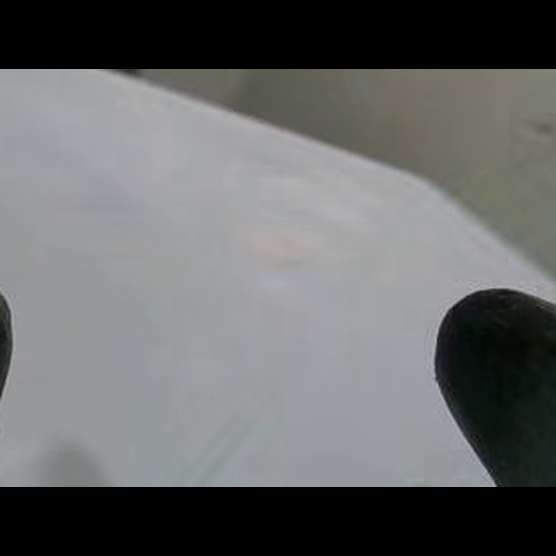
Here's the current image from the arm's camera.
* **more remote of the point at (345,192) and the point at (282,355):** The point at (345,192)
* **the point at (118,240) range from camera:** 0.352 meters
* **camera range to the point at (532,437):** 0.086 meters
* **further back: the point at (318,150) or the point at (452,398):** The point at (318,150)
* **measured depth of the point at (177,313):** 0.309 meters
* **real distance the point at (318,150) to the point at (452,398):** 0.725 meters
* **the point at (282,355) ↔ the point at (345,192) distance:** 0.414 meters
